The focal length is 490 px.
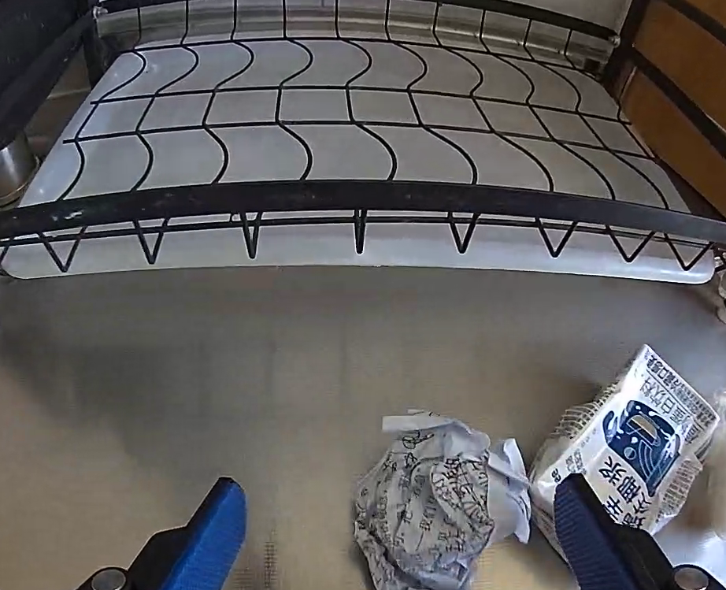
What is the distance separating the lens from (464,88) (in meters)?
0.273

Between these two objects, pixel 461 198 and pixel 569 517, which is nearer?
pixel 569 517

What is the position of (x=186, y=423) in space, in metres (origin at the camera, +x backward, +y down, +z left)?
(-0.169, 0.046, 0.067)

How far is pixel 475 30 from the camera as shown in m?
0.327

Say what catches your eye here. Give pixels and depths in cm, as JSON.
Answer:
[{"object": "steel counter", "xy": [87, 417], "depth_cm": 16.6}]

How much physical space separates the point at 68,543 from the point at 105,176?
6.05 inches

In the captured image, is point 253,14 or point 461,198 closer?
point 461,198

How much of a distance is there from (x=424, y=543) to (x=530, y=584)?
2.38 inches

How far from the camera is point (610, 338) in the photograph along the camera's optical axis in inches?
8.31

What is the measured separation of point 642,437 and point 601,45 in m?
0.329

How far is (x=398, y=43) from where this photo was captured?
308mm

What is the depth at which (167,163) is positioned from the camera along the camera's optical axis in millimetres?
203

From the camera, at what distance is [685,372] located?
203 millimetres

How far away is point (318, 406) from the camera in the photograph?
17.8cm

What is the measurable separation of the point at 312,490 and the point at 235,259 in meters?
0.090

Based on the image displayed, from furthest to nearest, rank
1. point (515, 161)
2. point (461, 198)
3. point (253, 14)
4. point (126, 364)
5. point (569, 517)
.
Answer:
1. point (253, 14)
2. point (515, 161)
3. point (126, 364)
4. point (461, 198)
5. point (569, 517)

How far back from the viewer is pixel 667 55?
27.7 cm

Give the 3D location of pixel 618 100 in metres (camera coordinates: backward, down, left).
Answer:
(-0.333, -0.165, -0.201)
